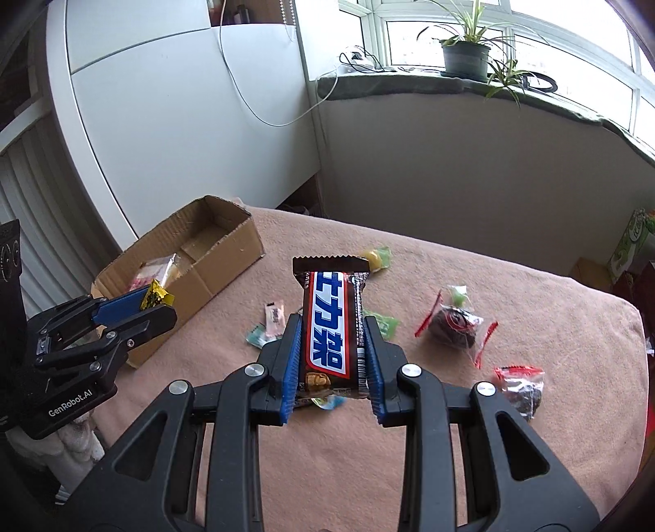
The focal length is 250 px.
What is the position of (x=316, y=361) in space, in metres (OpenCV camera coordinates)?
(-0.005, 0.041, 0.096)

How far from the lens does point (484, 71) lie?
440mm

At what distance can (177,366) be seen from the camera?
0.750 feet

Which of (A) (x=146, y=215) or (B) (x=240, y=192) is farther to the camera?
(B) (x=240, y=192)

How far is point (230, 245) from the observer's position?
29.1cm

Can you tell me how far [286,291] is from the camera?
29.4 cm

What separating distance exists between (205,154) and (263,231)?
238mm

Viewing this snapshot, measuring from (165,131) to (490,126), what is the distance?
72.9cm

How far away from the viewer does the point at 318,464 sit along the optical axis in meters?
0.152

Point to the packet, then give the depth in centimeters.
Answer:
(154, 294), 14.6 centimeters

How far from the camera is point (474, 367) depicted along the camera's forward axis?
192mm

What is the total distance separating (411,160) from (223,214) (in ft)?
1.767

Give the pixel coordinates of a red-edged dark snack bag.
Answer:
(452, 327)

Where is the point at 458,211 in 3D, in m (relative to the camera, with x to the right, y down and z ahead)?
(0.392, -0.143, 0.687)

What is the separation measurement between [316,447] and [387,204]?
0.751 metres

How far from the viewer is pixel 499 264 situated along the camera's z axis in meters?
0.271

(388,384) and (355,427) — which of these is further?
(355,427)

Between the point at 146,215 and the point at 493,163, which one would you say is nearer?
the point at 146,215

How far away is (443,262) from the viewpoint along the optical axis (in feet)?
0.956
